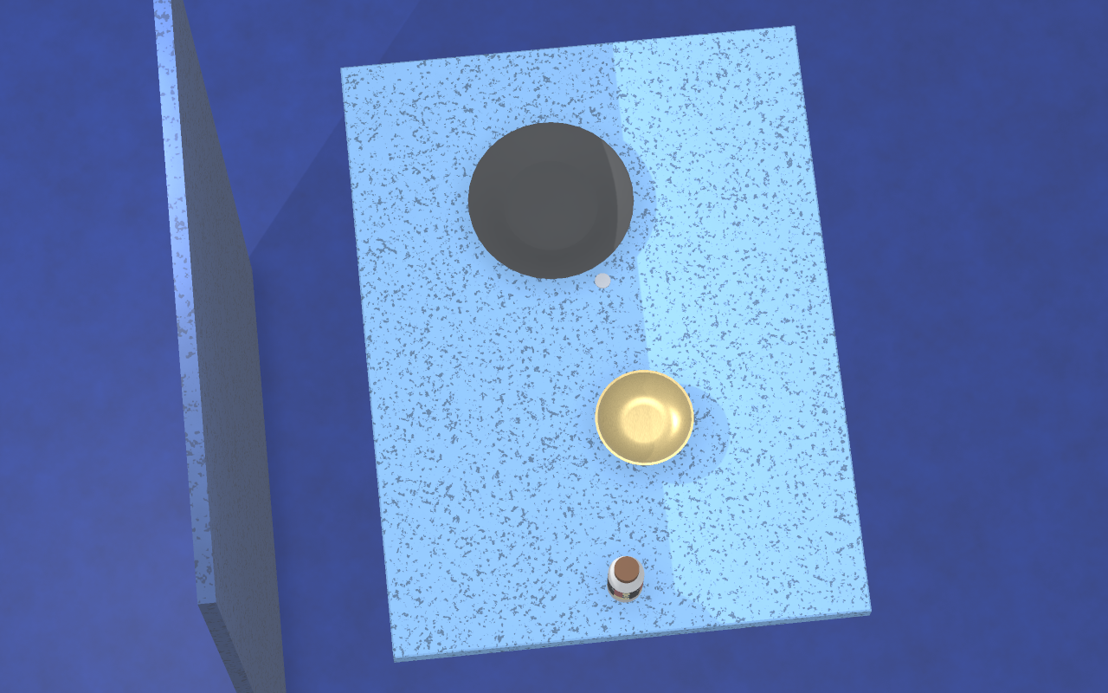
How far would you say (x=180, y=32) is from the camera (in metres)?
3.96

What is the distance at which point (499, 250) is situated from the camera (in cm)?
420.5

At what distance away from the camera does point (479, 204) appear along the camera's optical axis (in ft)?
13.85

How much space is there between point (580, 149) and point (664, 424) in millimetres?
369

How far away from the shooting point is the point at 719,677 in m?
4.90

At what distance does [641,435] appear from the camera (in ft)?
13.63

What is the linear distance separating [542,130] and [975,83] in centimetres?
113.2

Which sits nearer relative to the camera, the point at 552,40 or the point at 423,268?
the point at 423,268

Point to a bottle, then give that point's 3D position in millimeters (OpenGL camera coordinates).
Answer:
[625, 579], at (85, -276, -4016)

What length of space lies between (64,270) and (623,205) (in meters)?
1.18

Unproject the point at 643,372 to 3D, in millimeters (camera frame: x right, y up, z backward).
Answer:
(110, -32, -4148)

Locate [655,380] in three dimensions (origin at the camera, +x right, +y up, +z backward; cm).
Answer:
(12.5, -4.2, -415.8)

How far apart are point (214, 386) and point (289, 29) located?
4.382ft

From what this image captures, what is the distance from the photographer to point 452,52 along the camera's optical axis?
5.17 m

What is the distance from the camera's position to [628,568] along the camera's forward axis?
13.186 feet

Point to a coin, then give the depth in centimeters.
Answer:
[602, 281], 421.2 centimeters

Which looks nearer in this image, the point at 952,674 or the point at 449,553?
the point at 449,553

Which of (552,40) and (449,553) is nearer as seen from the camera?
(449,553)

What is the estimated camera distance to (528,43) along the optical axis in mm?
5177
